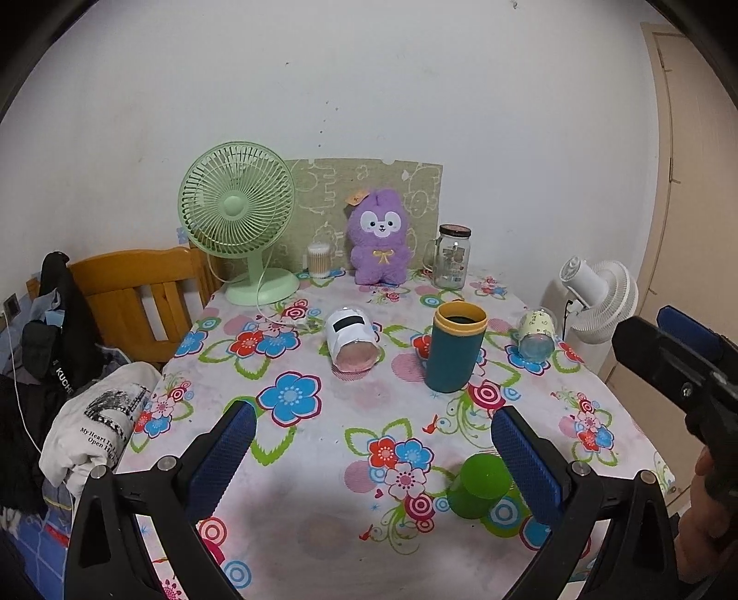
- What is the true 3D distance from point (x=157, y=430) to point (x=398, y=292) (cm)?
- Around 52.2 cm
- What's the range from the camera to point (x=375, y=273) (cm)?
- Around 62.6 cm
- From where the camera stands, is point (x=312, y=487) or point (x=393, y=433) closer?
- Point (x=312, y=487)
- Can you tell how far point (x=157, y=430) is from the camera (cm)?
- Around 26.6 cm
- Where along the depth axis is point (x=377, y=200), counting from the camera (cm)?
- Around 61.9 cm
